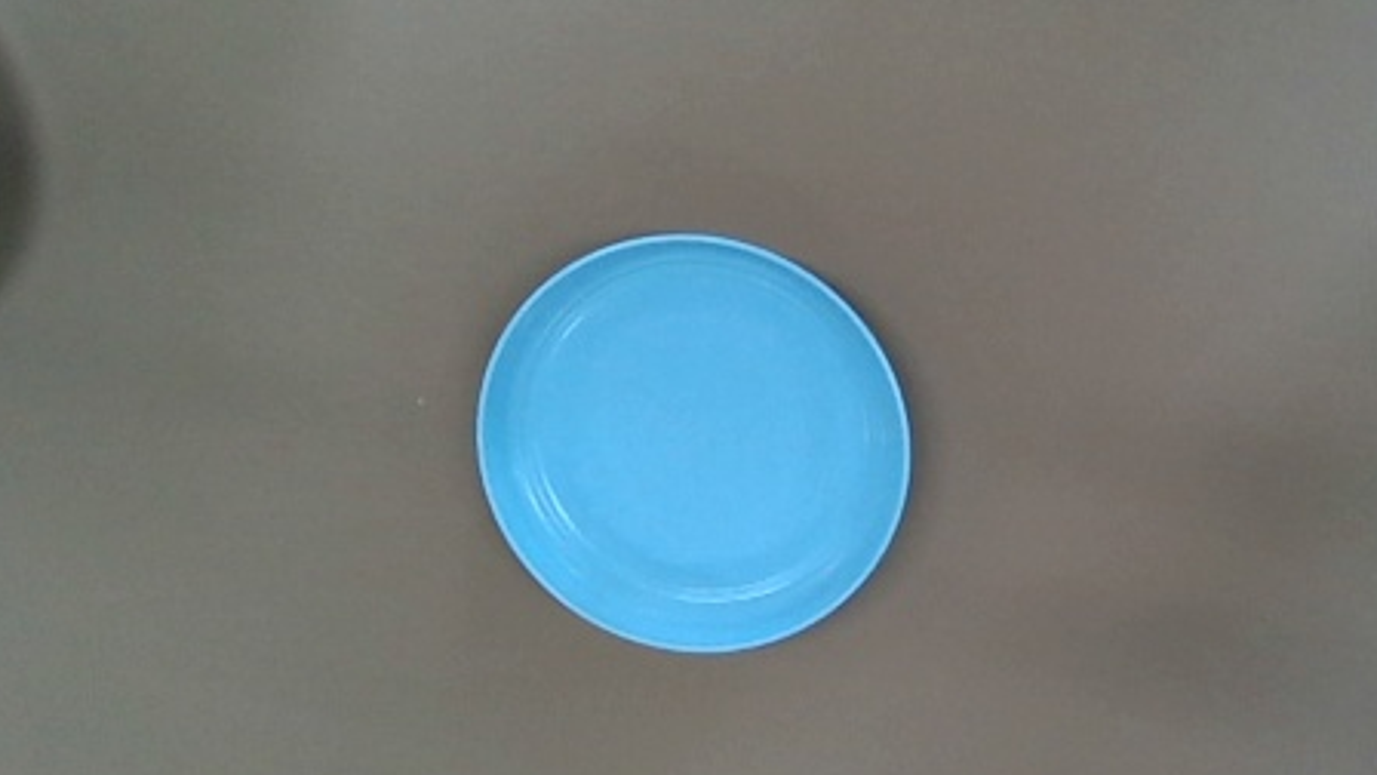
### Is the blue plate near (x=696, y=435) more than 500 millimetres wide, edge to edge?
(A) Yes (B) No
(B) No

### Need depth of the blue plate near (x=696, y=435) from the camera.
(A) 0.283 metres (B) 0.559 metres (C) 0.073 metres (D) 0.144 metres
(B) 0.559 metres

